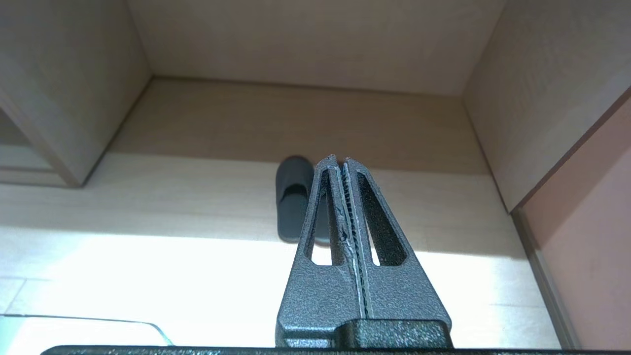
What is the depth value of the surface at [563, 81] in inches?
27.6in

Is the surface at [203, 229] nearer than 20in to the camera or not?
No

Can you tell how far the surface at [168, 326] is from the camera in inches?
26.0in

